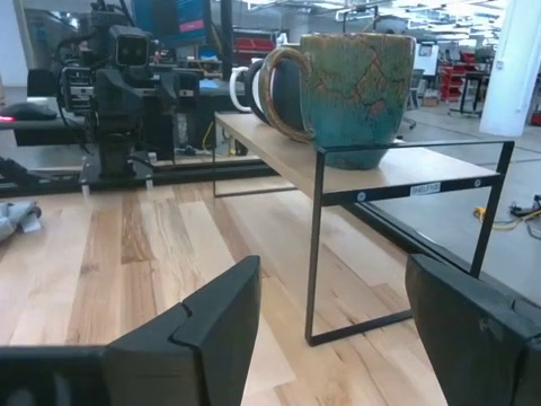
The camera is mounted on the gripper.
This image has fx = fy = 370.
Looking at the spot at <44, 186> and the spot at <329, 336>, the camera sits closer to the spot at <329, 336>.
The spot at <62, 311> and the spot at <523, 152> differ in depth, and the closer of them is the spot at <62, 311>.
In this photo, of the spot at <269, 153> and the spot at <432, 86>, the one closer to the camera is the spot at <269, 153>.
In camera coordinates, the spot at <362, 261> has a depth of 18.7 inches.
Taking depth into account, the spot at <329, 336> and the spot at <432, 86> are 218.4 inches apart.
